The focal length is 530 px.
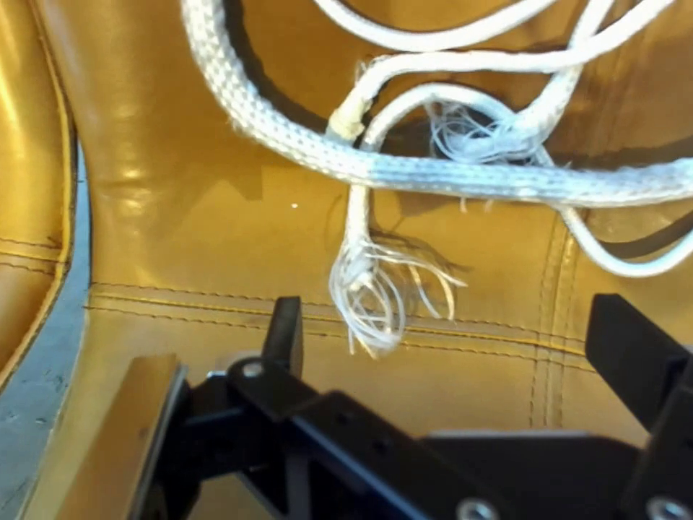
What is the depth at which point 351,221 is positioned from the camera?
22.4 centimetres

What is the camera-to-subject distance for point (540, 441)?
91mm

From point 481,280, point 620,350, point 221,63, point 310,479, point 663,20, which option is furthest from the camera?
point 481,280

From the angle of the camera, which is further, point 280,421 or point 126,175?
point 126,175

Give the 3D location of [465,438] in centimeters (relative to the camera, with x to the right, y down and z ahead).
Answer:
(2.1, 3.2, 9.3)

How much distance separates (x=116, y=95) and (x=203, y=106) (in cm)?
3.7

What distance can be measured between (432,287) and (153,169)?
0.131m

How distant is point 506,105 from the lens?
0.627 feet

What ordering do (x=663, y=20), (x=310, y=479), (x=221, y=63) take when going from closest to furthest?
(x=310, y=479), (x=663, y=20), (x=221, y=63)

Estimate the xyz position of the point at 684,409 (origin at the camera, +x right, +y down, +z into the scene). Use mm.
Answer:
(57, 25, 89)

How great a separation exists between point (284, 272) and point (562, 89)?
0.133 m

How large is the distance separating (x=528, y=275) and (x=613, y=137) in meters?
0.064

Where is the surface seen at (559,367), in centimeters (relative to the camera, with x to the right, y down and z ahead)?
(9.3, 4.7, 23.0)

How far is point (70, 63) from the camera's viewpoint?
211 mm

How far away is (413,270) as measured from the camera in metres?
0.232

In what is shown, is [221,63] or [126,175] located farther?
[126,175]

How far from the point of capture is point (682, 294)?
0.698ft

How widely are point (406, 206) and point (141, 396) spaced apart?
0.142 meters

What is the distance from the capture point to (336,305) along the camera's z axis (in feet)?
0.785

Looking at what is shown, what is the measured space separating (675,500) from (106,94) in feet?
0.741

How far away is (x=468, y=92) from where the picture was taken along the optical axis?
7.44 inches

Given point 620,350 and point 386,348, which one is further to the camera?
point 386,348

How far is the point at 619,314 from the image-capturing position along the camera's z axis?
5.63 inches
